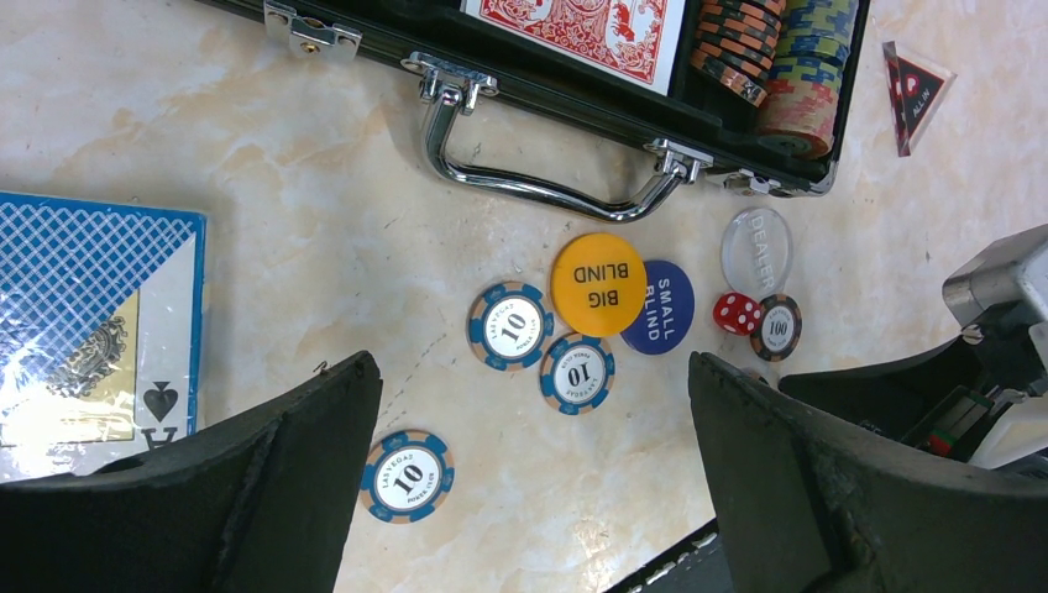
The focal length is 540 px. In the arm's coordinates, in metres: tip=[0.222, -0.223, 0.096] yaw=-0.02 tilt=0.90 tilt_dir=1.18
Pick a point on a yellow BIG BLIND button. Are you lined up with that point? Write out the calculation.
Yellow BIG BLIND button: at (598, 284)
Spot straight below the gripper: (449, 332)
Offset right in the image ≈ 0.070 m
Offset up in the image ≈ 0.020 m
Image right, in the arm's axes = (cos(yaw), sin(yaw)) = (cos(-0.02), sin(-0.02)) = (1.000, -0.020)
Image up, in the arm's axes = (-sin(yaw), cos(yaw)) = (0.020, 1.000)
Move = offset right × image right + offset up × image up = 0.070 × (1.000, -0.020) + 0.020 × (0.020, 1.000) = (0.070, 0.019) m
Target = tip + move = (0.222, -0.223) + (0.070, 0.019) = (0.292, -0.204) m
Distance to move = √(0.070² + 0.019²) = 0.073 m
Lined up (within 0.02 m)? 0.073 ≥ 0.02, so no
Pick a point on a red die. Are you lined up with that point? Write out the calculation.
Red die: at (737, 309)
Spot straight below the gripper: (449, 332)
Offset right in the image ≈ 0.151 m
Offset up in the image ≈ 0.007 m
Image right, in the arm's axes = (cos(yaw), sin(yaw)) = (cos(-0.02), sin(-0.02)) = (1.000, -0.020)
Image up, in the arm's axes = (-sin(yaw), cos(yaw)) = (0.020, 1.000)
Move = offset right × image right + offset up × image up = 0.151 × (1.000, -0.020) + 0.007 × (0.020, 1.000) = (0.151, 0.004) m
Target = tip + move = (0.222, -0.223) + (0.151, 0.004) = (0.373, -0.219) m
Distance to move = √(0.151² + 0.004²) = 0.151 m
Lined up (within 0.02 m)? 0.151 ≥ 0.02, so no
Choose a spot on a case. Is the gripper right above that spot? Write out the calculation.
Case: at (471, 61)
Spot straight below the gripper: (449, 332)
Offset right in the image ≈ -0.004 m
Offset up in the image ≈ 0.099 m
Image right, in the arm's axes = (cos(yaw), sin(yaw)) = (cos(-0.02), sin(-0.02)) = (1.000, -0.020)
Image up, in the arm's axes = (-sin(yaw), cos(yaw)) = (0.020, 1.000)
Move = offset right × image right + offset up × image up = -0.004 × (1.000, -0.020) + 0.099 × (0.020, 1.000) = (-0.002, 0.099) m
Target = tip + move = (0.222, -0.223) + (-0.002, 0.099) = (0.220, -0.124) m
Distance to move = √((-0.002)² + 0.099²) = 0.099 m
Lined up (within 0.02 m)? 0.099 ≥ 0.02, so no
